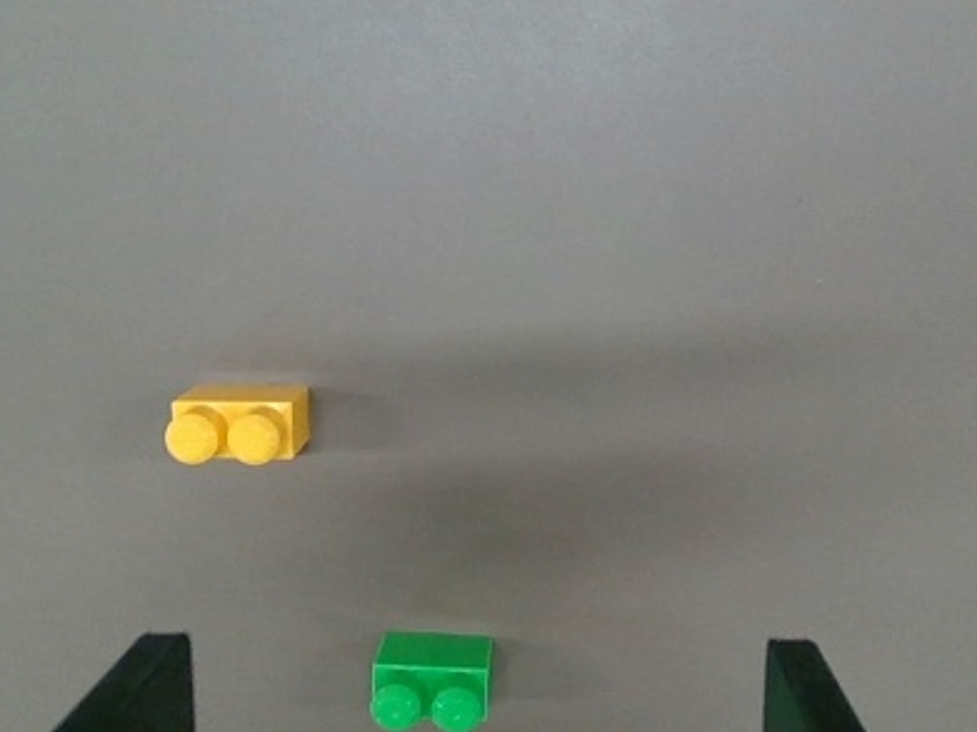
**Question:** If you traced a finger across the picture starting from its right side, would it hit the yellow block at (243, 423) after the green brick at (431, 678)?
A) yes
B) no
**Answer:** A

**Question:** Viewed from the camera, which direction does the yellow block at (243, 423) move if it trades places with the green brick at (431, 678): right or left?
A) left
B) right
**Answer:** B

